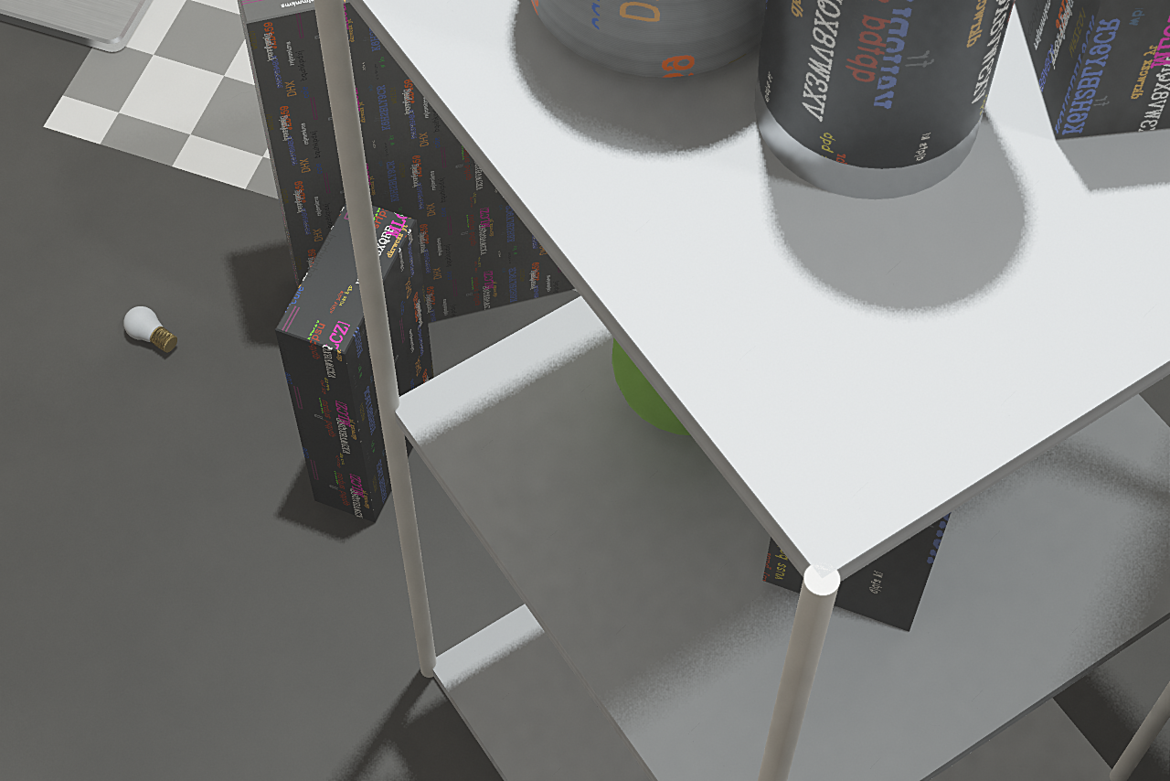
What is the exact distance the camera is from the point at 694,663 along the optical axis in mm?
838

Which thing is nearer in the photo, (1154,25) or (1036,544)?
(1154,25)

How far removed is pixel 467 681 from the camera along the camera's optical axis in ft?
3.739

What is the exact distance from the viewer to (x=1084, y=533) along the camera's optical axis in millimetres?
868

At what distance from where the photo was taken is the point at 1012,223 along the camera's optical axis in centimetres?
59.9

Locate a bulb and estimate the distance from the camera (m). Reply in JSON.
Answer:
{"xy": [148, 328], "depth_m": 1.246}

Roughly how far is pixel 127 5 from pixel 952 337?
3.046ft

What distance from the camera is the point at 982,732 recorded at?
0.824m

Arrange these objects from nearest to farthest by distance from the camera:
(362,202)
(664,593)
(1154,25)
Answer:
1. (1154,25)
2. (362,202)
3. (664,593)

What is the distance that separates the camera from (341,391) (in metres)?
1.074

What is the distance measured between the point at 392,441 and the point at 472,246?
1.026 ft

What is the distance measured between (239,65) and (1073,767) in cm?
69.1

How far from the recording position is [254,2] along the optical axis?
1.004 meters

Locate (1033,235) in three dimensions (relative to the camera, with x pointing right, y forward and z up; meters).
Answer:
(0.129, 0.597, 0.044)

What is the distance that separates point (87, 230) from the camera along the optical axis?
1302 millimetres

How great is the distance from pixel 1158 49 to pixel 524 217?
7.31 inches

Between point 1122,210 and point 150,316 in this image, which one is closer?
point 1122,210

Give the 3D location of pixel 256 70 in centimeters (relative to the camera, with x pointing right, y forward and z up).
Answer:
(-16.3, 102.9, 15.8)
